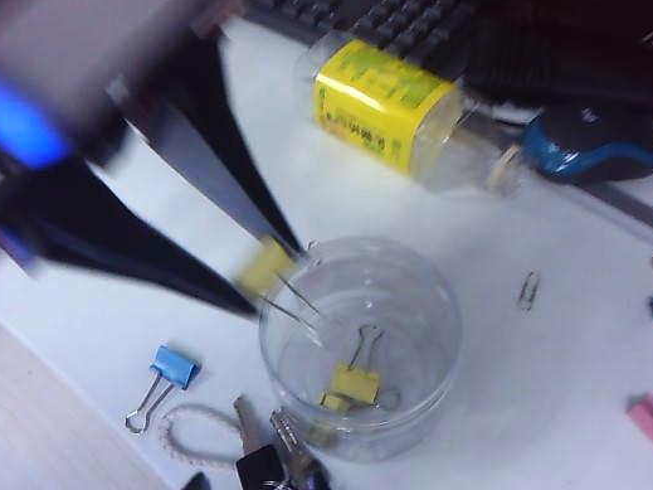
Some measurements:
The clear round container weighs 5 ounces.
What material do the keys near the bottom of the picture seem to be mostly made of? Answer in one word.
Metal
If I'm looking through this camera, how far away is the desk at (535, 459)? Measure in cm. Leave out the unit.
29.6
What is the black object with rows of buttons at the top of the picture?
A keyboard
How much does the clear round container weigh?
5 ounces
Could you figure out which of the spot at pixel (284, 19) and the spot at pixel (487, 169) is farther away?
spot at pixel (284, 19)
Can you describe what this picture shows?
A black gripper holds a yellow binder clip at the edge of a clear round container on a white desk, with keys, a blue binder clip, a paper clip, a bottle and part of a keyboard around it.
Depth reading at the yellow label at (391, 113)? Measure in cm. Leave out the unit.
36.7
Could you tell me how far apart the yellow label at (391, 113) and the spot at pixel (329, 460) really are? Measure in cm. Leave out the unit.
21.2
